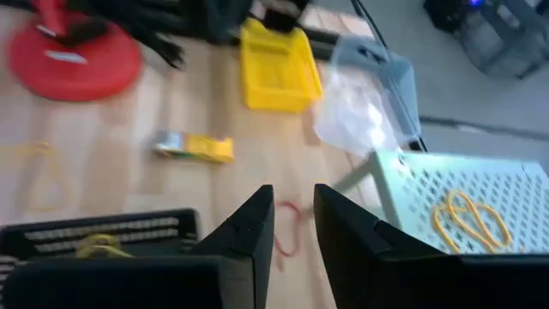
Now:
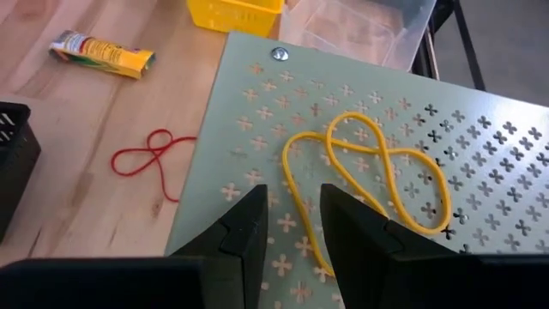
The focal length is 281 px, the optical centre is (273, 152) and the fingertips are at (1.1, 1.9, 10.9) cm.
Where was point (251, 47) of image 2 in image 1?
[392, 160]
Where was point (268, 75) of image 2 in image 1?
[408, 175]
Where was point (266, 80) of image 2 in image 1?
[408, 178]
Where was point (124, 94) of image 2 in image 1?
[219, 178]
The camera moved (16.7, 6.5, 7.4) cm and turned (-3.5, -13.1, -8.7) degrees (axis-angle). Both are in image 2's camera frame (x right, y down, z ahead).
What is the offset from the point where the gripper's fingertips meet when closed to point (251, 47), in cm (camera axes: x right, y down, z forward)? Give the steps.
Same point in image 1: (392, 160)
Lens distortion: small
Without the rotation = (392, 160) rotated by (3.5, 13.1, 8.7) degrees = (475, 168)
Shift in x = 475 - 251 = 224 px
Pixels from centre = 475 - 273 = 202 px
Depth = (focal length · move right - pixels from centre · move ahead) / shift = (281 · 16.7 - 202 · 7.4) / 224 = (4692.7 - 1494.8) / 224 = 3197.9 / 224 = 14.3 cm
Right of the camera = (x - centre x) · depth / focal length = (251 - 273) · 14.3 / 281 = -1.1 cm
Down from the camera = (y - centre y) · depth / focal length = (47 - 152) · 14.3 / 281 = -5.3 cm
From the fingertips = (right, down, depth) - fingertips = (-1.1, -5.3, 14.3) - (1.1, 1.9, 10.9) = (-2.2, -7.2, 3.4) cm
Would closing now pinch that exact spot? no
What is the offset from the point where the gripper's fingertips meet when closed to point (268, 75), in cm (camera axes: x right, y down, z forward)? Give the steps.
Same point in image 1: (408, 175)
Lens distortion: small
Without the rotation = (408, 175) rotated by (3.5, 13.1, 8.7) degrees = (492, 188)
Shift in x = 492 - 268 = 224 px
Pixels from centre = 492 - 273 = 219 px
Depth = (focal length · move right - pixels from centre · move ahead) / shift = (281 · 16.7 - 219 · 7.4) / 224 = (4692.7 - 1620.6) / 224 = 3072.1 / 224 = 13.7 cm
Right of the camera = (x - centre x) · depth / focal length = (268 - 273) · 13.7 / 281 = -0.2 cm
Down from the camera = (y - centre y) · depth / focal length = (75 - 152) · 13.7 / 281 = -3.8 cm
From the fingertips = (right, down, depth) - fingertips = (-0.2, -3.8, 13.7) - (1.1, 1.9, 10.9) = (-1.3, -5.7, 2.8) cm
Would closing now pinch that exact spot? no
